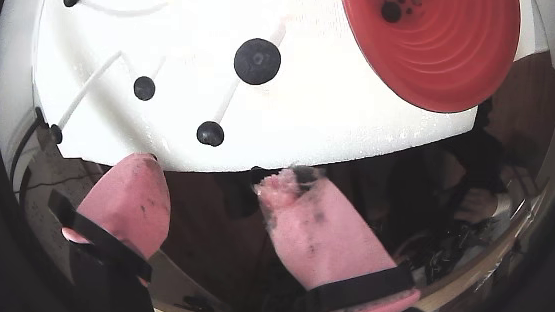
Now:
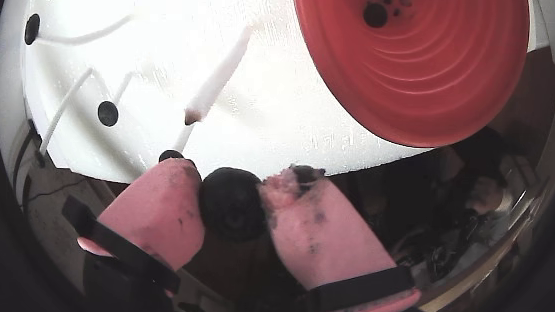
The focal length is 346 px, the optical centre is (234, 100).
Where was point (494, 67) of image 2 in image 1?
[497, 62]
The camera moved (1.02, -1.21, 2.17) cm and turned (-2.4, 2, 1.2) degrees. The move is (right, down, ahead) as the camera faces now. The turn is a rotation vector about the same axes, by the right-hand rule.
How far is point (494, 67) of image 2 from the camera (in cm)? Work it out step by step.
Same point in image 1: (497, 62)
Lens distortion: small
Without the rotation = (497, 62) rotated by (2.4, -2, -1.2) degrees = (479, 43)
Parallax in y = 43 - 67 = -24 px
Pixels from centre = 43 - 100 = -57 px
Depth = (focal length * move down - pixels from centre * move ahead) / parallax = (346 * (-1.21) - (-57) * 2.17) / (-24) = (-418.66 - (-123.69)) / (-24) = -294.97 / (-24) = 12.3 cm
